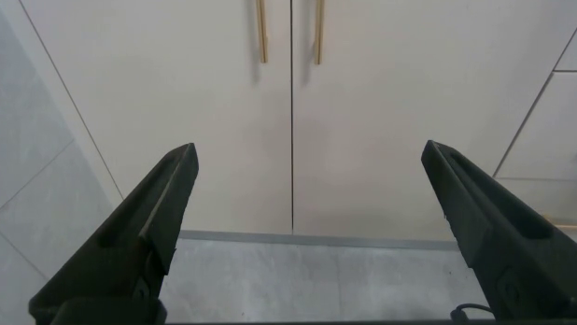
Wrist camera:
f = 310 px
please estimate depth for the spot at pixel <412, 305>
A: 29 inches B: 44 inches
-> A: 29 inches
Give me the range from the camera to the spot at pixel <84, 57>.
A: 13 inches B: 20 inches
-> B: 20 inches
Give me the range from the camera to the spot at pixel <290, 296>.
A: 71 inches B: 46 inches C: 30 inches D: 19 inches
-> C: 30 inches
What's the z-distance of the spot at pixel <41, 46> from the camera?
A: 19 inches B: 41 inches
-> A: 19 inches
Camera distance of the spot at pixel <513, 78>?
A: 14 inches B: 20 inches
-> B: 20 inches
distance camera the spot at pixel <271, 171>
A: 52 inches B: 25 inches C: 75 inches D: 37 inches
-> B: 25 inches
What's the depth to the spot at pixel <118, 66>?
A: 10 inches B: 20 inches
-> B: 20 inches
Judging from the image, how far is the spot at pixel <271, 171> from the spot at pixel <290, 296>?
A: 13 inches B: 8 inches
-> A: 13 inches
